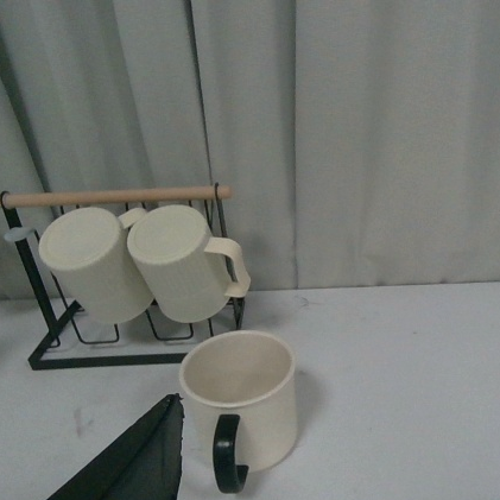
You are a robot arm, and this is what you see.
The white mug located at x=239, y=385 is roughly 8.3 cm across.
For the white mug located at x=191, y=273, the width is 8.4 cm.
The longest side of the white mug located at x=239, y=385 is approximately 12.0 cm.
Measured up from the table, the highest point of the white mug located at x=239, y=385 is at 8.8 cm.
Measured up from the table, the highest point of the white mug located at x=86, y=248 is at 17.3 cm.
